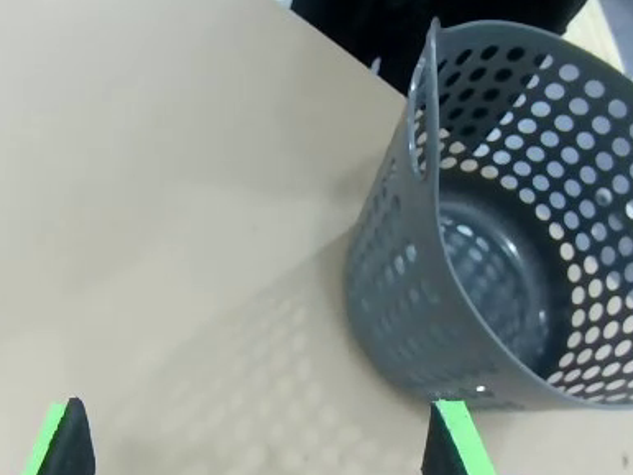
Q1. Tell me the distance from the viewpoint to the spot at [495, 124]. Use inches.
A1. 17.2 in

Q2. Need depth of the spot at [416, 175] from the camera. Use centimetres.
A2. 27.1 cm

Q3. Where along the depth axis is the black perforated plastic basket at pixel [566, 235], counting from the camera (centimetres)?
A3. 47.0 cm

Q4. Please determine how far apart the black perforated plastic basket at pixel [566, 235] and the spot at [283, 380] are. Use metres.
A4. 0.260 m

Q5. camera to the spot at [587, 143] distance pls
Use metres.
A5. 0.415 m

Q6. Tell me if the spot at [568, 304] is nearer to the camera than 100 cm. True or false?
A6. True

